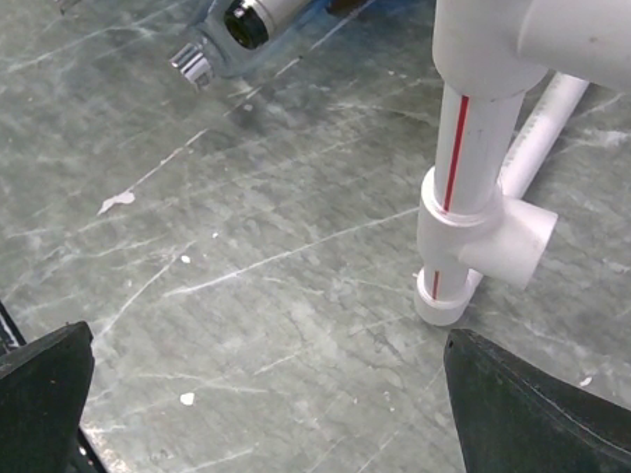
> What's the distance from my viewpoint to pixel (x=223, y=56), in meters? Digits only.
0.448
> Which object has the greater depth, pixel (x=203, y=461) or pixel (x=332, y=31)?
pixel (x=332, y=31)
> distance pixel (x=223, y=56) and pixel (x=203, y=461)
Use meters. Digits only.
0.287
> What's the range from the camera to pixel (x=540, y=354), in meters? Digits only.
0.401
